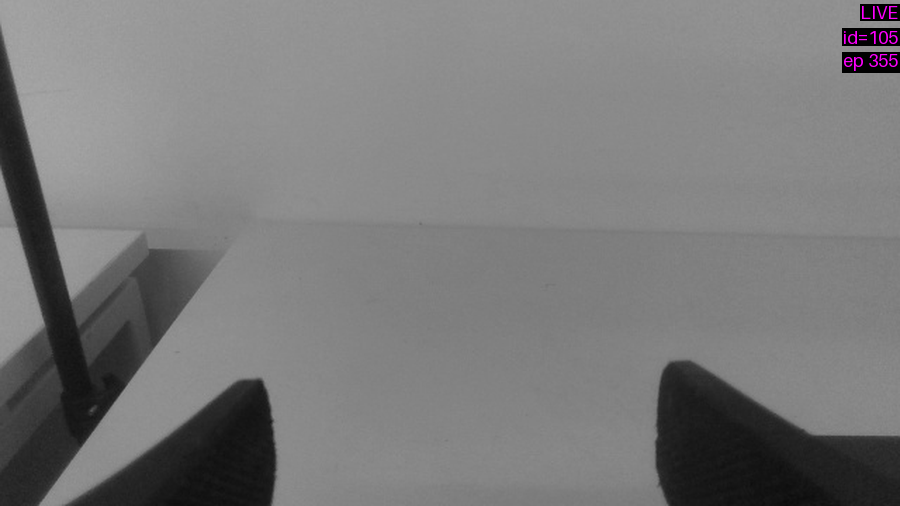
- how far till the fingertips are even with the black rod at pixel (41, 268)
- Approximately 30.6cm
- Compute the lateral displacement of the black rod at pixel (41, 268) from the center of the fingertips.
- Left 28.3cm
